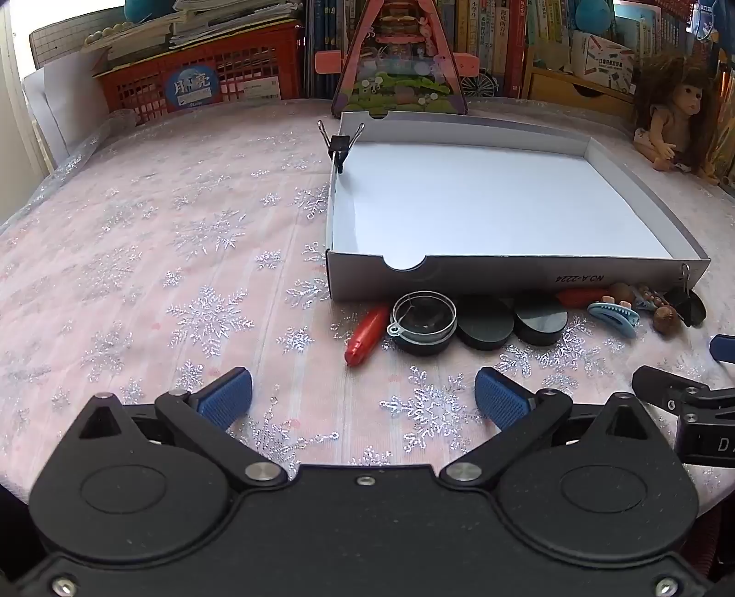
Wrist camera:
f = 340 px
The z-distance from the camera to the blue hair clip at [613, 316] is 16.7 centimeters.
Looking through the camera, the pink toy house at [397, 59] is about 37.9 centimeters away.
The red basket at [262, 59] has a depth from the camera of 43.2 centimeters.
Depth comparison of the shallow white cardboard box at [505, 275] and pixel [162, 225]: the farther is pixel [162, 225].
